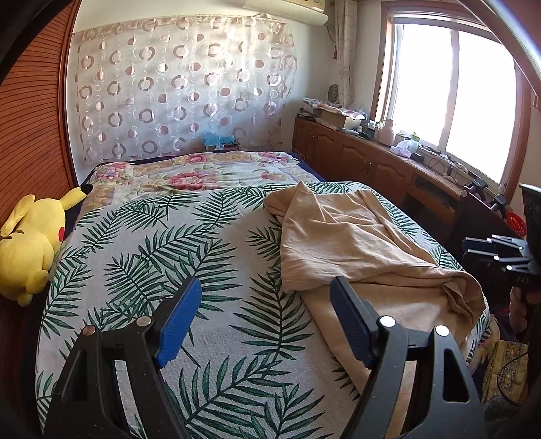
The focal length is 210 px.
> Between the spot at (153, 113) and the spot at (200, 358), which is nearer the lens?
That's the spot at (200, 358).
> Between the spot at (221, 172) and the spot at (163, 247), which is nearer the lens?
That's the spot at (163, 247).
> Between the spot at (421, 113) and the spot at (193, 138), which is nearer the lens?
That's the spot at (421, 113).
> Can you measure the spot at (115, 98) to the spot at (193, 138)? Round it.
Somewhere around 0.9 m.
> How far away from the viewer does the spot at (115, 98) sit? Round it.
The spot at (115, 98) sits about 1.2 m away.
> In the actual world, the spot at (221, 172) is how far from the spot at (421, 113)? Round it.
Looks like 1.7 m.
